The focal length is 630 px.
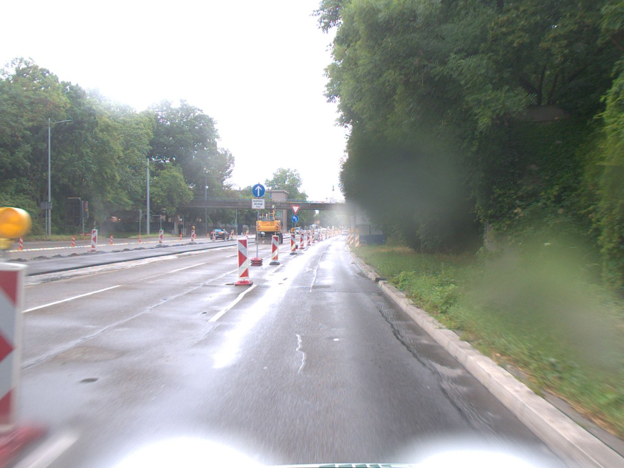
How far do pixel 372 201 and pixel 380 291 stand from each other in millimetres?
13570

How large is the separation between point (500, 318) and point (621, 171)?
4127 millimetres

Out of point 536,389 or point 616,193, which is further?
point 616,193

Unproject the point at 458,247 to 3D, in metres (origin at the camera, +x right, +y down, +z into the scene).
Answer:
(6.74, 0.56, 28.70)

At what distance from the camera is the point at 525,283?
12.0 metres

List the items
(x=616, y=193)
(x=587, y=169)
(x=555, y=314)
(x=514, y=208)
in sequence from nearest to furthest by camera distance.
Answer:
(x=555, y=314)
(x=616, y=193)
(x=587, y=169)
(x=514, y=208)

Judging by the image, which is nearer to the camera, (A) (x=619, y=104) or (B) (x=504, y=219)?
(A) (x=619, y=104)

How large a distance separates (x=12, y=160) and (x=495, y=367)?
5468 cm

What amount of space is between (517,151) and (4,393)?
1400cm

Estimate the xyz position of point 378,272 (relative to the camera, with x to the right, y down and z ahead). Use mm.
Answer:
(2194, 1224, 20716)

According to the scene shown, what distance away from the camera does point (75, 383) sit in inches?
171

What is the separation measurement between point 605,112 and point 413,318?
4.86m

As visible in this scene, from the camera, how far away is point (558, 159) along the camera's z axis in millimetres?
15674

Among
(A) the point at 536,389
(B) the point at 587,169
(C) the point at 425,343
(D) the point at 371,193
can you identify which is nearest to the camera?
(A) the point at 536,389

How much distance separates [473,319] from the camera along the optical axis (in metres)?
8.71

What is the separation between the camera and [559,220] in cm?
1391

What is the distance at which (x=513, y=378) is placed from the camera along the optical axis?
5.90 meters

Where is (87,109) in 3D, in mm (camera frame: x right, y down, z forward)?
(-20789, -11030, 59036)

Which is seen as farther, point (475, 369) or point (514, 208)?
point (514, 208)

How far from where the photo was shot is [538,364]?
20.4ft

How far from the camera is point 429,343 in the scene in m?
8.57

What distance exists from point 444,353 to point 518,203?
8957 mm

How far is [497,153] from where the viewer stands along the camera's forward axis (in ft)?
51.2
